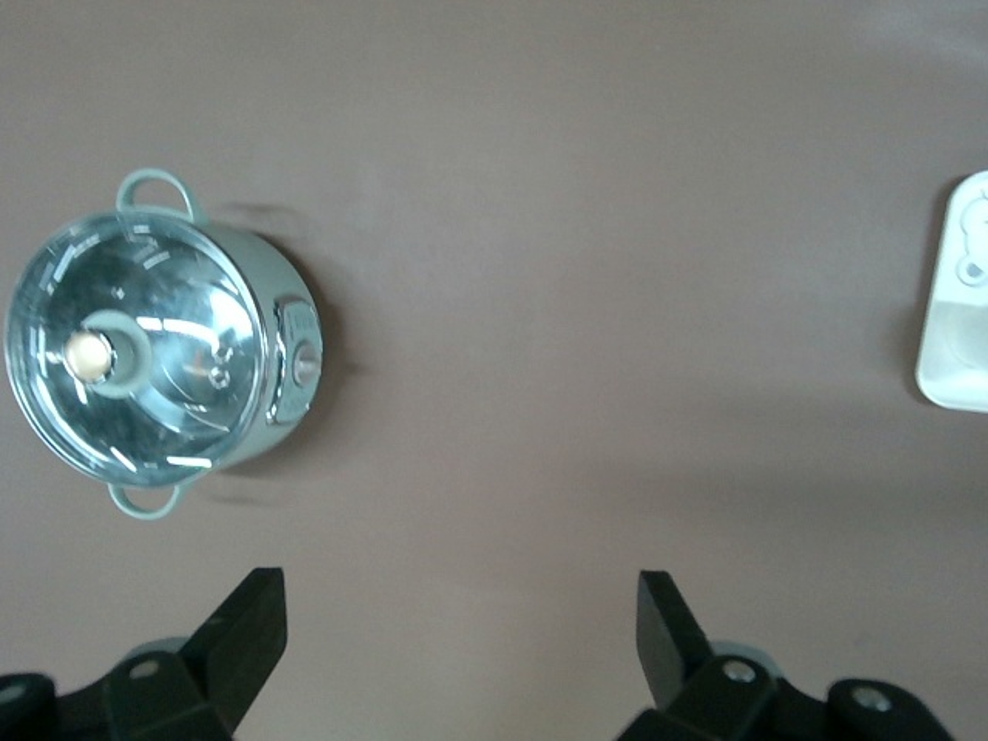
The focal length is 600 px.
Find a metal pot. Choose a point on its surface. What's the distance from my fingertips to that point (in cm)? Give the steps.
Where the fingertips would meet: at (461, 603), depth ≈ 16.4 cm
Metal pot: at (210, 377), depth ≈ 58.6 cm
Ahead = object depth − fingertip depth = 58.6 − 16.4 = 42.2 cm
Right of the fingertips ≈ -27.3 cm
Down from the fingertips ≈ -6.2 cm
Total distance = √(ahead² + right² + down²) = √(42.2² + (-27.3)² + (-6.2)²) = 50.6 cm
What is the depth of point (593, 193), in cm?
59.2
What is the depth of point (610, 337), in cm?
60.4
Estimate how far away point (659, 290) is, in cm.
59.5
